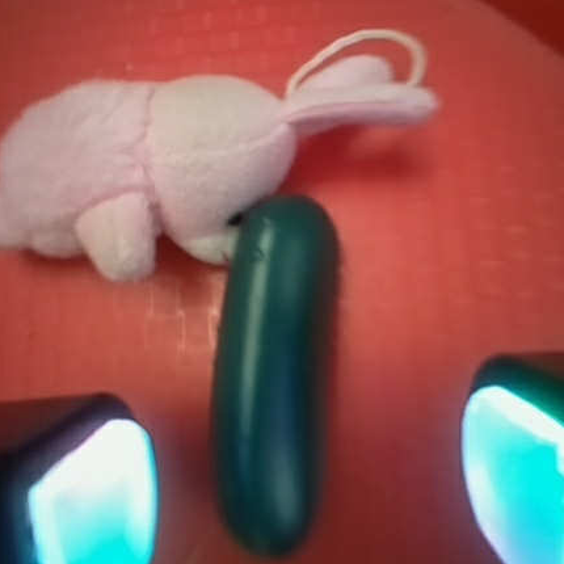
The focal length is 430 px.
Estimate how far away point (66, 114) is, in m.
0.081
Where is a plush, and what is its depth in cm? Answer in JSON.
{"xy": [110, 163], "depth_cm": 8.0}
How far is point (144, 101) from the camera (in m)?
0.083
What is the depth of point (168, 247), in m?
0.111
